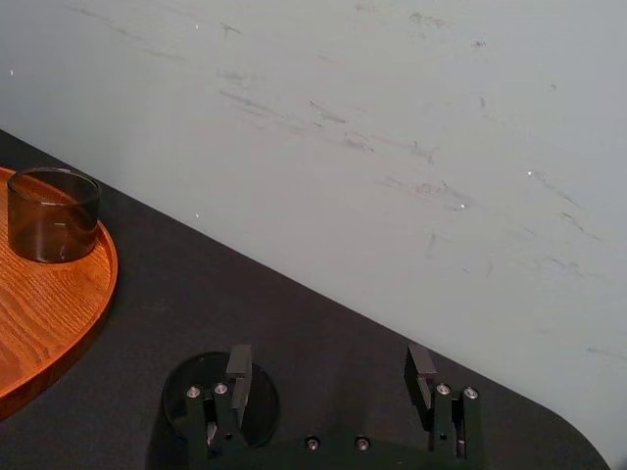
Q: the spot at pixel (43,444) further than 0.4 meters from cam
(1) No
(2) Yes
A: 1
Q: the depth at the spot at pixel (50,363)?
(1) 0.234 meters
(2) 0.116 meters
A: 1
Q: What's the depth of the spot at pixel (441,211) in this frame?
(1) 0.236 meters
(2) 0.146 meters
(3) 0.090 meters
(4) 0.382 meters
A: 4
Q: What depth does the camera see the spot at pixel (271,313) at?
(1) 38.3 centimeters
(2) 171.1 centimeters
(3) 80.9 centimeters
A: 1
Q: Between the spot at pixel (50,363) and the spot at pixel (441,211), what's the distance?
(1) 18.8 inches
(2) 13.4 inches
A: 2
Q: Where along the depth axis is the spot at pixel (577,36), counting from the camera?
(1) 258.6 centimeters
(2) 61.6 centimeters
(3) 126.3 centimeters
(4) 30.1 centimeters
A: 4
